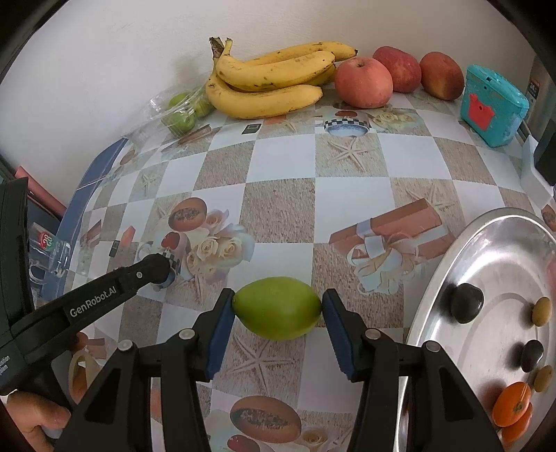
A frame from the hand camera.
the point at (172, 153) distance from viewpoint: 26.9cm
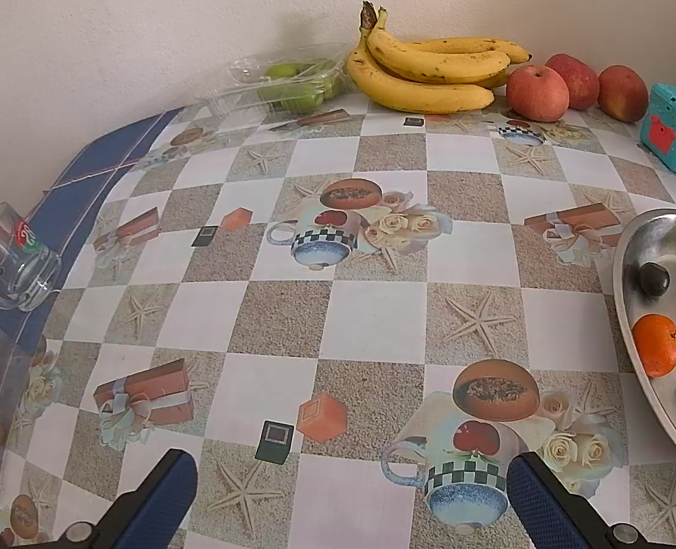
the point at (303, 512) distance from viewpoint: 17.4cm
